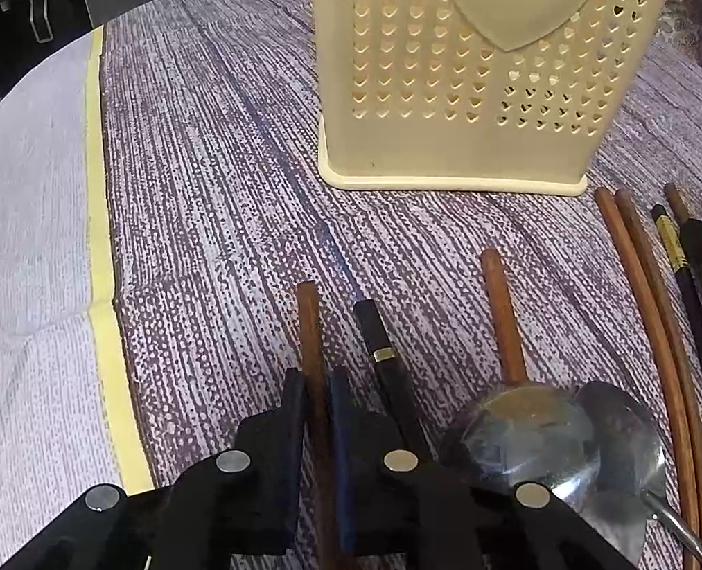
> Quick one: the black chopstick at 377,340 or point 351,161, which is farther out from the camera?
Point 351,161 is deeper.
> Estimate the camera's range to the cream perforated utensil holder at 481,35.
12.1 centimeters, roughly.
> Checking: how far is point 504,420 from my camera right now?
The camera is 11.5 centimeters from point 504,420.
> What's the extra depth of point 317,136 beyond point 355,94?
It's 5.7 centimeters farther away.
